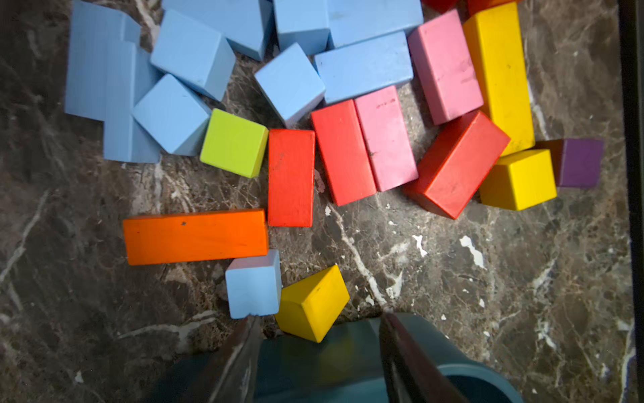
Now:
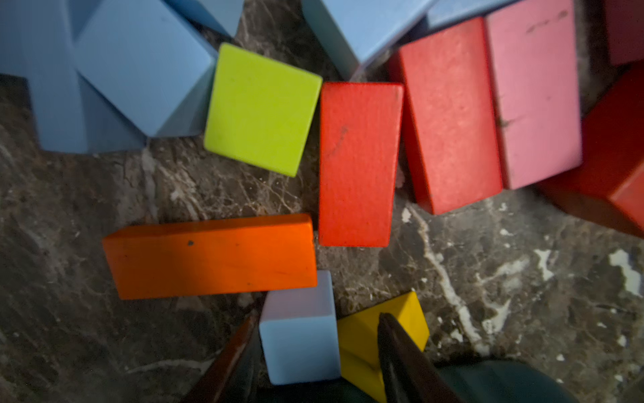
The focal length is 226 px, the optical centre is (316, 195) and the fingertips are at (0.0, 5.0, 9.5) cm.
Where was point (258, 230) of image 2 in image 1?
[229, 215]
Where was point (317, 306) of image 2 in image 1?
[265, 263]
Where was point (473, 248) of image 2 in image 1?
[373, 234]
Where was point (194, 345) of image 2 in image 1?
[176, 312]
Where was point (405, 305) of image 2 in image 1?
[329, 272]
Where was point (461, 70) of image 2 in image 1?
[345, 125]
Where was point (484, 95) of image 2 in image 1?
[359, 138]
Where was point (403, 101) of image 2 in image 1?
[315, 140]
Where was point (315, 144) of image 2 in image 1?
[268, 164]
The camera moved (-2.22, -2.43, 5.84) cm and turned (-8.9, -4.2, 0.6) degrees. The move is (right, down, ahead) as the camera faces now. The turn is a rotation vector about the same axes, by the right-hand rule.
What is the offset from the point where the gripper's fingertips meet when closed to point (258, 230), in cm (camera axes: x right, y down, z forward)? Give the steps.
Same point in image 1: (229, 215)
Lens distortion: small
With the camera's turn undone = (229, 215) rotated by (8.9, 4.2, -0.6) degrees = (248, 181)
Shift in y = 181 - 230 = -49 px
Pixels from centre = 181 - 195 = -14 px
Depth = (focal length * move down - pixels from centre * move ahead) / shift = (226 * (-2.43) - (-14) * 5.84) / (-49) = (-549.18 - (-81.76)) / (-49) = -467.42 / (-49) = 9.5 cm
Right of the camera = (x - centre x) * depth / focal length = (258 - 316) * 9.5 / 226 = -2.4 cm
Down from the camera = (y - centre y) * depth / focal length = (230 - 195) * 9.5 / 226 = 1.5 cm
Offset = (right, down, depth) - fingertips = (-2.4, 1.5, 9.5) - (0.0, 5.0, 9.5) = (-2.4, -3.5, 0.0) cm
Between the fingers? no
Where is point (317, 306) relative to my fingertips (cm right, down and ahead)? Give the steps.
Same point in image 1: (265, 263)
Lens distortion: small
With the camera's turn undone = (265, 263) rotated by (8.9, 4.2, -0.6) degrees = (284, 226)
Shift in y = 226 - 306 = -80 px
Pixels from centre = 226 - 195 = 31 px
Depth = (focal length * move down - pixels from centre * move ahead) / shift = (226 * (-2.43) - 31 * 5.84) / (-80) = (-549.18 - 181.04) / (-80) = -730.22 / (-80) = 9.1 cm
Right of the camera ~ 0.0 cm
Down from the camera ~ 4.2 cm
Offset = (right, down, depth) - fingertips = (0.0, 4.2, 9.1) - (0.0, 5.0, 9.5) = (0.0, -0.8, -0.4) cm
Between the fingers? yes
